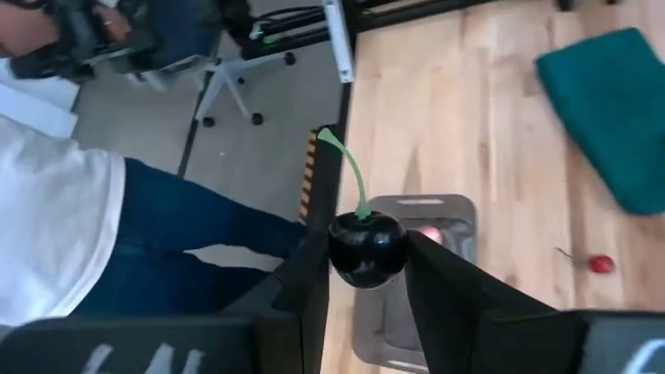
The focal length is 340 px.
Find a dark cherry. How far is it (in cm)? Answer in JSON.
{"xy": [368, 240], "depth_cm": 9.7}
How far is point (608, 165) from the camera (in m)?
0.392
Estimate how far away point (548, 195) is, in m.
0.422
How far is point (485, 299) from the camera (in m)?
0.062
